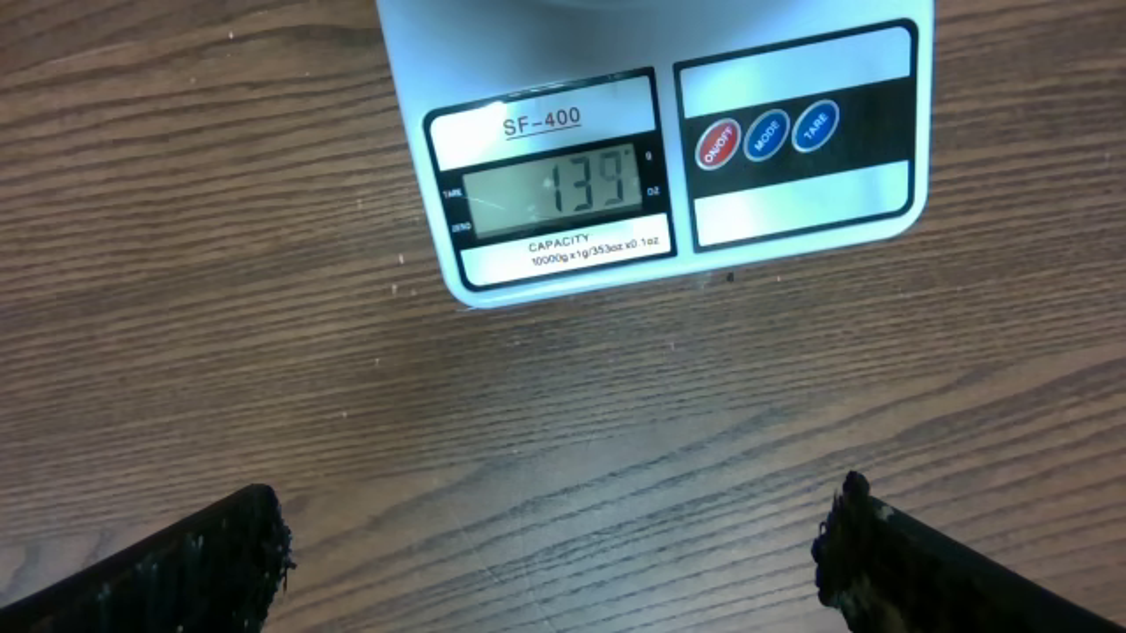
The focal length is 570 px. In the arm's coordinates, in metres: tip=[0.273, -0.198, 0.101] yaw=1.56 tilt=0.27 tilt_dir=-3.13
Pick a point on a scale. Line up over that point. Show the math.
Scale: pixel (655, 139)
Going straight down, the gripper lands at: (565, 356)
Gap right in the picture ≈ 0.026 m
Gap up in the picture ≈ 0.071 m
Picture right, in the arm's axes = (cos(yaw), sin(yaw)) = (cos(1.56), sin(1.56)) = (0.011, 1.000)
Picture up, in the arm's axes = (-sin(yaw), cos(yaw)) = (-1.000, 0.011)
Move = gap right × picture right + gap up × picture up = 0.026 × (0.011, 1.000) + 0.071 × (-1.000, 0.011) = (-0.071, 0.027) m
Goal = tip + move = (0.273, -0.198) + (-0.071, 0.027) = (0.202, -0.171) m
Length of the move = √((-0.071)² + 0.027²) = 0.076 m
Lined up before the move (within 0.02 m)? 0.076 ≥ 0.02, so no
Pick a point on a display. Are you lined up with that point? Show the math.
Display: pixel (541, 192)
Going straight down, the gripper lands at: (565, 356)
Gap right in the picture ≈ -0.008 m
Gap up in the picture ≈ 0.056 m
Picture right, in the arm's axes = (cos(yaw), sin(yaw)) = (cos(1.56), sin(1.56)) = (0.011, 1.000)
Picture up, in the arm's axes = (-sin(yaw), cos(yaw)) = (-1.000, 0.011)
Move = gap right × picture right + gap up × picture up = -0.008 × (0.011, 1.000) + 0.056 × (-1.000, 0.011) = (-0.056, -0.007) m
Goal = tip + move = (0.273, -0.198) + (-0.056, -0.007) = (0.217, -0.205) m
Length of the move = √((-0.056)² + (-0.007)²) = 0.056 m
Lined up (within 0.02 m)? 0.056 ≥ 0.02, so no
